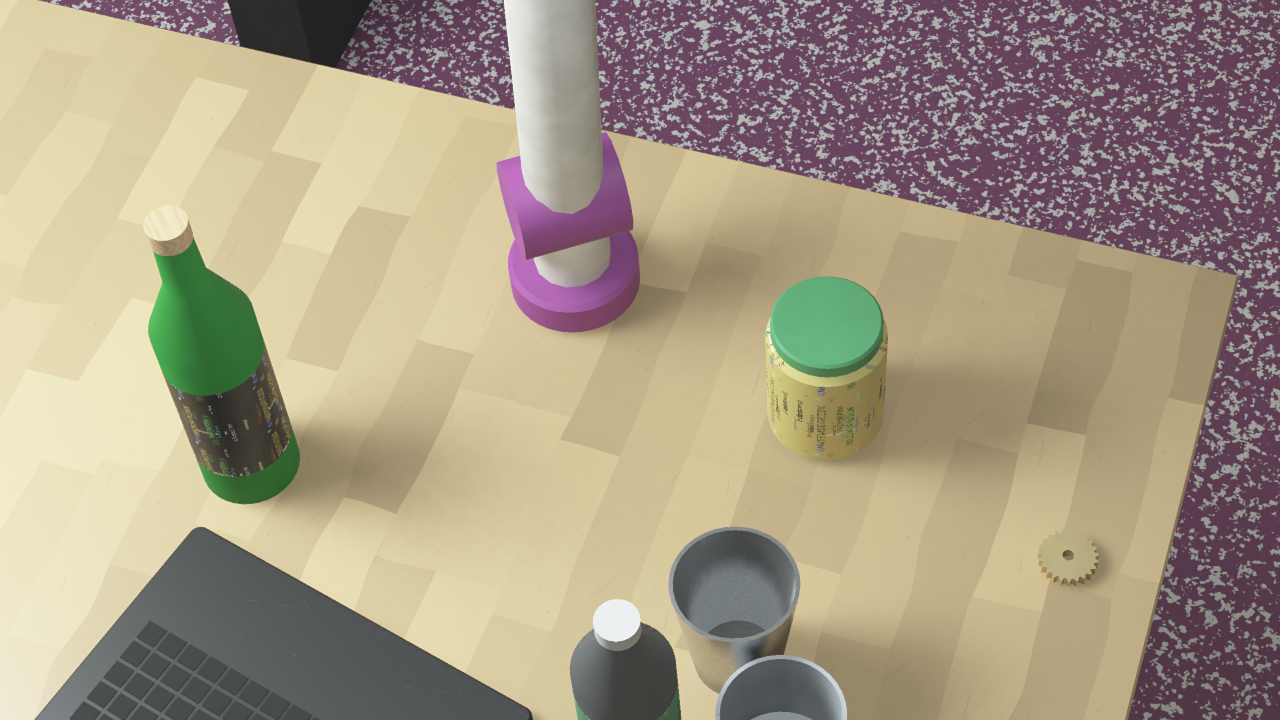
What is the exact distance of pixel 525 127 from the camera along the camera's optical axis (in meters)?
1.70

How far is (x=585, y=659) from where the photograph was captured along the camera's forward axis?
60.55 inches

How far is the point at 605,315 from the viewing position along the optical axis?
6.172ft

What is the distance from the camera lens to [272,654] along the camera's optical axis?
1732 millimetres

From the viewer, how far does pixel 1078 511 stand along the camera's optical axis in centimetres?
177.5

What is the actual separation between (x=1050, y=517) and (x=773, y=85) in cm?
122.7

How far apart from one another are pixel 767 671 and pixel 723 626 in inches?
3.94

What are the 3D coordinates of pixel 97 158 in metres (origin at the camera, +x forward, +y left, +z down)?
(2.024, 0.460, -0.171)

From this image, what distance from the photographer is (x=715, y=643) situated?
5.295 feet

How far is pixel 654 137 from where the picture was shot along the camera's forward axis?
2870mm

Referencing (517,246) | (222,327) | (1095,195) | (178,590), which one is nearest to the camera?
(222,327)

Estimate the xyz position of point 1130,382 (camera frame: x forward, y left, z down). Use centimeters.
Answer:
(183.7, -37.8, 1.7)

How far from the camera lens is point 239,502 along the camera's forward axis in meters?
1.82

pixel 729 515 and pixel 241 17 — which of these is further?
pixel 241 17

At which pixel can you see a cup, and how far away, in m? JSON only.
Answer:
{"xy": [733, 599], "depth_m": 1.716}

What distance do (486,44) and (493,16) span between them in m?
0.05

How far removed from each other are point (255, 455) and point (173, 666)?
0.17m

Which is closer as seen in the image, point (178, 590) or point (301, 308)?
point (178, 590)

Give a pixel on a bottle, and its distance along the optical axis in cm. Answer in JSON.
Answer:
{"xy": [624, 669], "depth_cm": 152.1}
